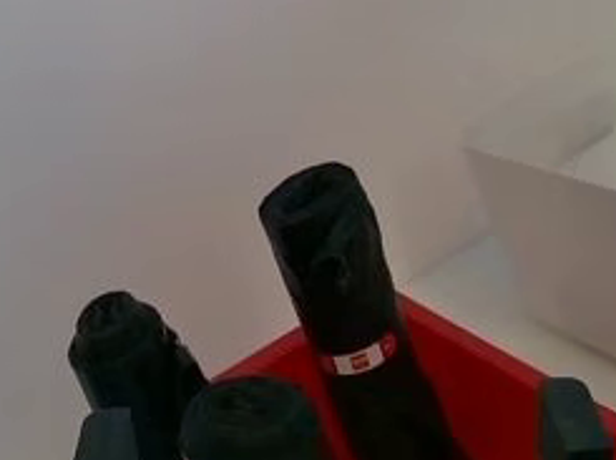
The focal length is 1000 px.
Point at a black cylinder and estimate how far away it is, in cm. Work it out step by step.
Position in the image: (318, 217)
Endpoints: (316, 352), (401, 319)
Apparent size = √((401 − 316)² + (352 − 319)²) = 91 px
Actual size ≈ 3.9 cm
Distance from the camera = focal length × actual size ÷ apparent size = 1000 × 3.9 ÷ 91 = 42.9 cm
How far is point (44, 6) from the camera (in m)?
0.495
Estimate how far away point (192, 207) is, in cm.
55.5
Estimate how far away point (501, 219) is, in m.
0.530
